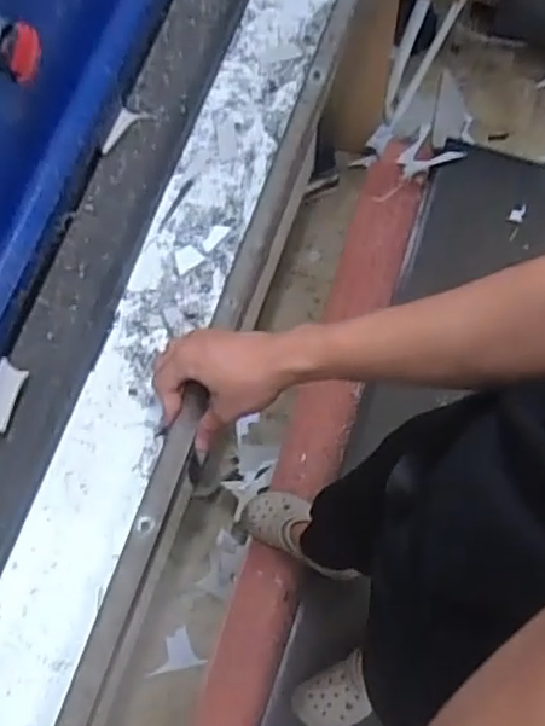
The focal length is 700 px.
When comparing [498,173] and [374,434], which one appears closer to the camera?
[374,434]

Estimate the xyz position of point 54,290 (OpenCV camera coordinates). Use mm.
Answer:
(-203, -61, 703)

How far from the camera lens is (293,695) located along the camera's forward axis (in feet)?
4.316

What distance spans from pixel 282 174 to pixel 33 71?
0.246 m

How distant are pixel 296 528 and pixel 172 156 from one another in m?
0.844

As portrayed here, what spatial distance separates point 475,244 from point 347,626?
967mm

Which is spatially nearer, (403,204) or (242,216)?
(242,216)

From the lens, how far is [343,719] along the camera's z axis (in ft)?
4.172

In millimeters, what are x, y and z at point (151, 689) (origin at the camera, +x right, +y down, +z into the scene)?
(-278, 742, 1504)

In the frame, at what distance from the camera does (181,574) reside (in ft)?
5.268

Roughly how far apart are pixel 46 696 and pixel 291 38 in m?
0.723

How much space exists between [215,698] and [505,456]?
3.849 ft

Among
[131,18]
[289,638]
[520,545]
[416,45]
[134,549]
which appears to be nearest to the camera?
[520,545]

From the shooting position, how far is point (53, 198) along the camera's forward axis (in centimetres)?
67.0

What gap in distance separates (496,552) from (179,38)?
2.141 ft

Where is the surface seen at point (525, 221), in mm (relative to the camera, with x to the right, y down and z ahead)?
(620, -330, 1789)

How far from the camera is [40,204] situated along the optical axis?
65.8 centimetres

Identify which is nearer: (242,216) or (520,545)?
(520,545)

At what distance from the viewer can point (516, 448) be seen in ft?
1.370

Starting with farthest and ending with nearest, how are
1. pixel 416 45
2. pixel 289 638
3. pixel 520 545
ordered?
pixel 416 45 → pixel 289 638 → pixel 520 545

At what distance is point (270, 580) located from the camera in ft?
4.847

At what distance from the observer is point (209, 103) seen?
2.664 feet

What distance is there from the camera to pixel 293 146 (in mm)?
756
